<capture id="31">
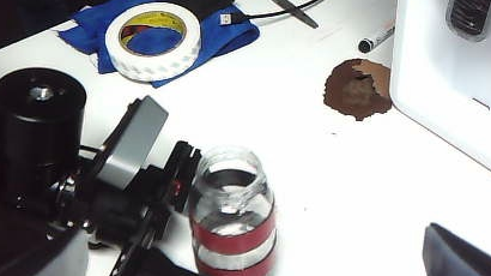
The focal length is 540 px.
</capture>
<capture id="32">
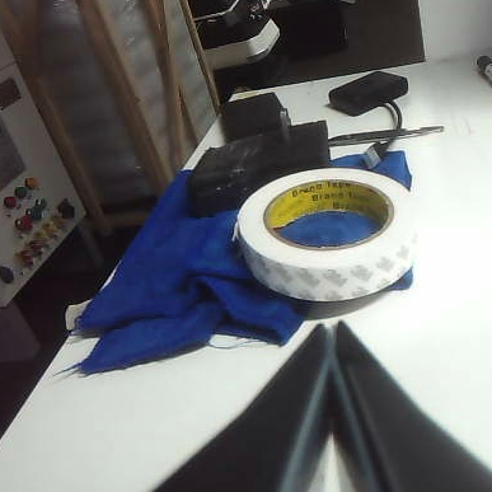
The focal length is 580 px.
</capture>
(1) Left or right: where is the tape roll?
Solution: right
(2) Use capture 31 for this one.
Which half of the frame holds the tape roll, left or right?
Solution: left
